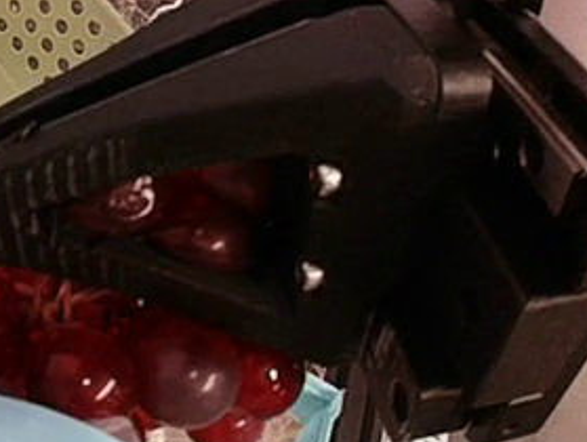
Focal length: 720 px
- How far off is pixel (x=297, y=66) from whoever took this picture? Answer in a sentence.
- From the viewpoint of this photo, pixel (x=297, y=66) is 104 mm away.
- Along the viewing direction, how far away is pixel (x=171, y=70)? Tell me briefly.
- By my estimate, pixel (x=171, y=70) is 118 mm from the camera.
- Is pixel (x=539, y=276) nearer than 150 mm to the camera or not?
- Yes.
